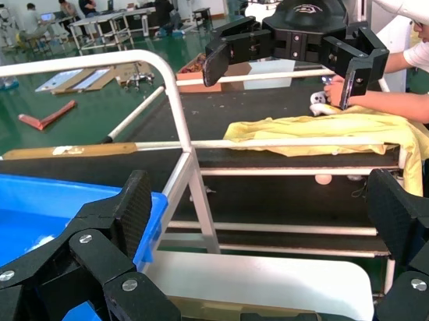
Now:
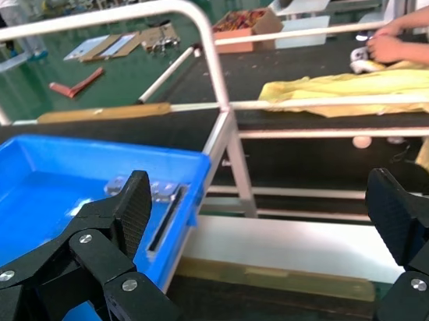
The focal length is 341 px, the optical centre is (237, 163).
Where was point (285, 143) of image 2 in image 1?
[250, 179]
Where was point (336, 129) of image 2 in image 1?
[295, 168]
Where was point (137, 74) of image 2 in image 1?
[110, 107]
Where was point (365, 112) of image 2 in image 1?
[321, 152]
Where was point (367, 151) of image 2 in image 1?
[328, 188]
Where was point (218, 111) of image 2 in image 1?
[180, 151]
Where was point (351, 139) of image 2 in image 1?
[313, 177]
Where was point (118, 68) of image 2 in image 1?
[91, 101]
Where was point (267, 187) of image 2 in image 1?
[229, 222]
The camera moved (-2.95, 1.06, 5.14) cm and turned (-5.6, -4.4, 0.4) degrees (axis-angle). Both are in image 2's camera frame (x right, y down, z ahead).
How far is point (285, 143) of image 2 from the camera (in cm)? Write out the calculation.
In image 1: (250, 179)
Lens distortion: small
Corrected for the turn = (250, 179) rotated by (5.6, 4.4, -0.4) degrees = (276, 145)
Shift in x = 276 - 285 = -9 px, too small to triangulate
Depth by eye ≈ 153.4 cm
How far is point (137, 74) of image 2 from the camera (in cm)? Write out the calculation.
In image 1: (110, 107)
Lens distortion: small
Corrected for the turn = (110, 107) rotated by (5.6, 4.4, -0.4) degrees = (136, 75)
Shift in x = 136 - 137 = -1 px, too small to triangulate
Depth by eye ≈ 421.8 cm
